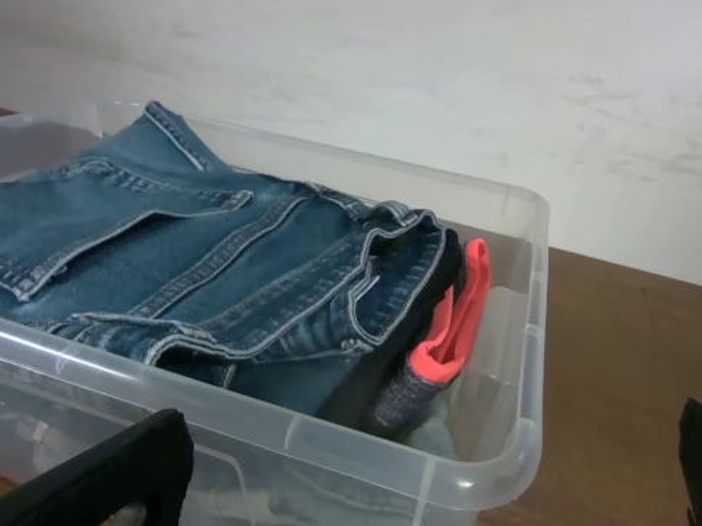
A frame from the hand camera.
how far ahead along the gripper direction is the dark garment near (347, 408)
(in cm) 10.2 centimeters
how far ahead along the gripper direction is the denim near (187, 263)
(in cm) 15.8 centimeters
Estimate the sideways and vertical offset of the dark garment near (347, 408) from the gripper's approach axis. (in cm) left 3.3 centimeters and down 8.4 centimeters
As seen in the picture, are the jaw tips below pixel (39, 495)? no
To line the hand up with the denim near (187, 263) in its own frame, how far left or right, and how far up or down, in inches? left 4.9 inches and down 1.4 inches
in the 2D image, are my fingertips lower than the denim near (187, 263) yes
